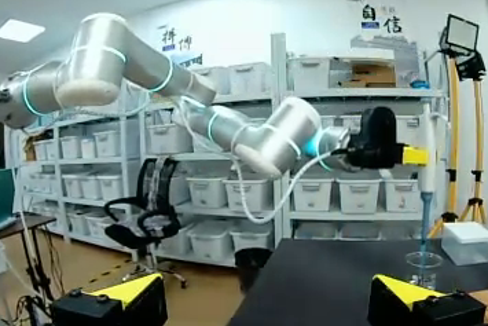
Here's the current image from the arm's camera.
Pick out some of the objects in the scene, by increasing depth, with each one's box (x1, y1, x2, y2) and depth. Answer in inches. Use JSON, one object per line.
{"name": "white storage bin", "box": [384, 177, 422, 219], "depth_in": 70.8}
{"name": "white storage bin", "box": [338, 176, 381, 215], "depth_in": 72.2}
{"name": "black office chair", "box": [104, 157, 187, 289], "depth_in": 75.8}
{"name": "white storage bin", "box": [293, 176, 334, 212], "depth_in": 77.1}
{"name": "black trash can", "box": [235, 248, 272, 294], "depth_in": 77.8}
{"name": "white storage bin", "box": [225, 179, 272, 212], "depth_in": 78.7}
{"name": "white storage bin", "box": [187, 176, 227, 209], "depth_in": 84.2}
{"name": "white storage bin", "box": [188, 220, 231, 261], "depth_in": 84.8}
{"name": "white storage bin", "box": [148, 124, 192, 154], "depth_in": 85.0}
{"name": "white plastic box", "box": [230, 220, 274, 252], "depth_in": 85.2}
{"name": "white storage bin", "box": [340, 223, 379, 241], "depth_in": 85.3}
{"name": "white storage bin", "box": [294, 223, 338, 239], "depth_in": 88.5}
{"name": "white storage bin", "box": [93, 129, 120, 157], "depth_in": 94.7}
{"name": "white storage bin", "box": [96, 173, 125, 202], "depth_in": 95.3}
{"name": "white storage bin", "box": [80, 138, 96, 160], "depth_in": 99.3}
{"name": "white storage bin", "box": [80, 175, 102, 201], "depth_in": 99.4}
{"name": "white storage bin", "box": [59, 136, 81, 160], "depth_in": 101.4}
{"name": "white storage bin", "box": [63, 175, 82, 198], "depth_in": 103.1}

